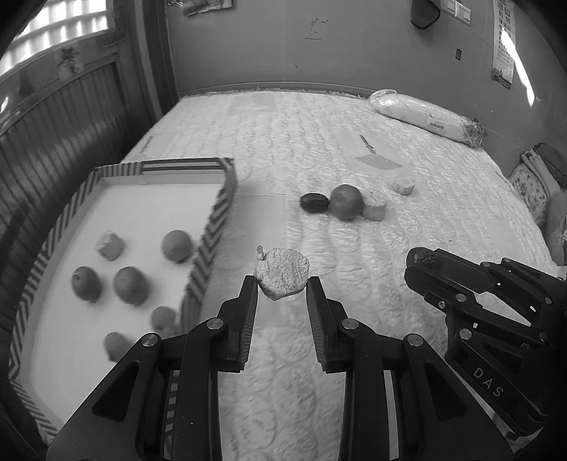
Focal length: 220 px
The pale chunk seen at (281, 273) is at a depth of 11.9 cm.
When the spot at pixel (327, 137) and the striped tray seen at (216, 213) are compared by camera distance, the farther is the spot at pixel (327, 137).
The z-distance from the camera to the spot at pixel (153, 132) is 35.7 cm.
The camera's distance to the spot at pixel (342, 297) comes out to 16.3 cm.
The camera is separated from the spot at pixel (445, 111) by 33.8 cm.
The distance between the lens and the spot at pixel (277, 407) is 11.2 cm.
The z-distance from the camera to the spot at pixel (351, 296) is 16.3 cm.
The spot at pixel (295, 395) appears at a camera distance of 11.7 cm.
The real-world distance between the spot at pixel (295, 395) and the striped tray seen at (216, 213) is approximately 15.4 cm.
